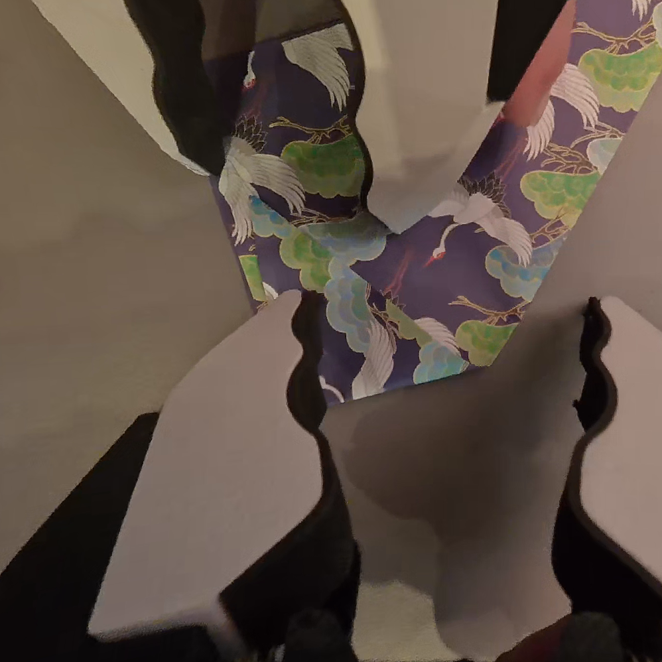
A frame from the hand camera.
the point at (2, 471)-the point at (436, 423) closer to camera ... point at (436, 423)
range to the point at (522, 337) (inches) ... 5.4
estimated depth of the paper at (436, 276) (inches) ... 5.6
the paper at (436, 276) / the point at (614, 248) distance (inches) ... 1.9
